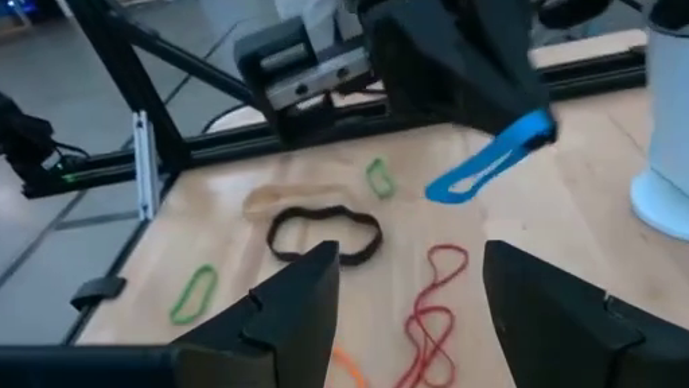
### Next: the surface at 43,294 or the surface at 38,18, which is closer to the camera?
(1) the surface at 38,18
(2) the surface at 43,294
2

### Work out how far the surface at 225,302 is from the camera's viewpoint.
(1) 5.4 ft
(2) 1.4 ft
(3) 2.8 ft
2

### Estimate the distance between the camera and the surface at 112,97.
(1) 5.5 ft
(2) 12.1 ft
2

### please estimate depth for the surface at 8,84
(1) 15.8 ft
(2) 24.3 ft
1

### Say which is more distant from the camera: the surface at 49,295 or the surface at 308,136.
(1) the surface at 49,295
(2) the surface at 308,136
1

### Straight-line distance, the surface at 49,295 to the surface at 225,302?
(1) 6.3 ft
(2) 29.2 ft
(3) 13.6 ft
1

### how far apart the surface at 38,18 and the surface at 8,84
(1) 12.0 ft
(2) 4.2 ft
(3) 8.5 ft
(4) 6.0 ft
2

